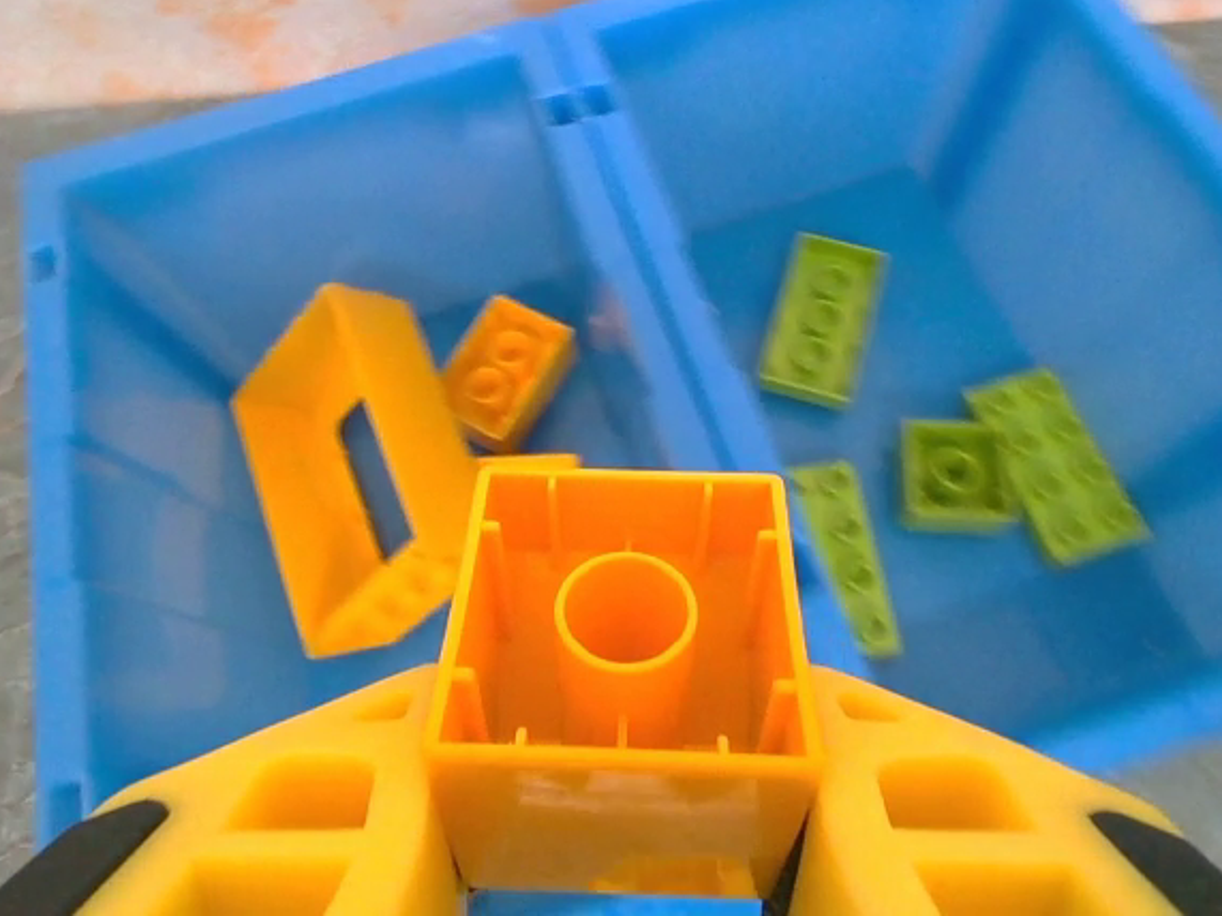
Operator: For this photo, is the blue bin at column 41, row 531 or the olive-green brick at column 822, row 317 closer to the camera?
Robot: The blue bin is closer.
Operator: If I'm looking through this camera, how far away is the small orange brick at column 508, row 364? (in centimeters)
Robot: 29.2 centimeters from the camera.
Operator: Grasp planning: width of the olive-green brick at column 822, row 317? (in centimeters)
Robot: My estimate is 3.3 centimeters.
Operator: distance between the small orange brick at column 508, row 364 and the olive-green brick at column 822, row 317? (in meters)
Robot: 0.115 meters
